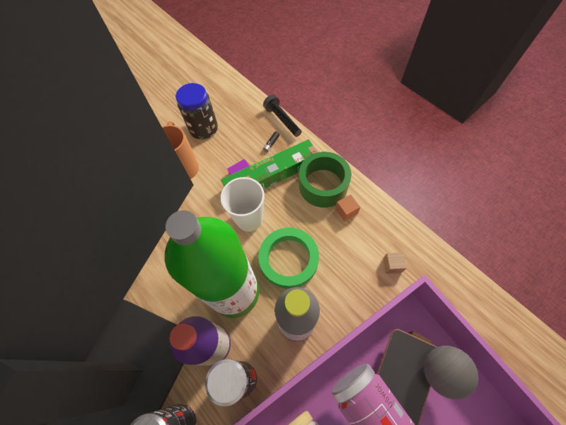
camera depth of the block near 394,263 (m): 0.58
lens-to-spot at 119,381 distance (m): 0.48
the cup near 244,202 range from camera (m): 0.65
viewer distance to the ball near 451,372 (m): 0.43
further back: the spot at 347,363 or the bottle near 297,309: spot at 347,363
